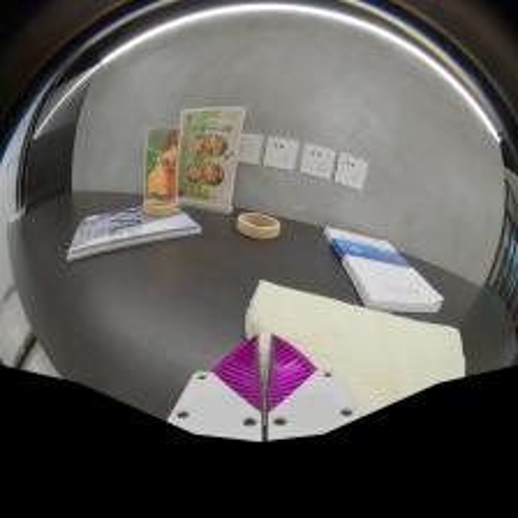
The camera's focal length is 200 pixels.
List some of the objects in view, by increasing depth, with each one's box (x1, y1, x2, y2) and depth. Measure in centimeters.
- white blue book: [324, 229, 444, 312], 32.2 cm
- magazine: [67, 206, 201, 261], 32.4 cm
- beige tape roll: [236, 213, 282, 240], 42.9 cm
- beige tape roll: [143, 199, 180, 217], 43.7 cm
- magazine: [178, 109, 245, 213], 48.0 cm
- white wall socket: [335, 153, 368, 190], 49.1 cm
- white wall socket: [301, 143, 335, 180], 50.0 cm
- white wall socket: [264, 136, 298, 171], 51.3 cm
- white wall socket: [238, 134, 264, 164], 51.6 cm

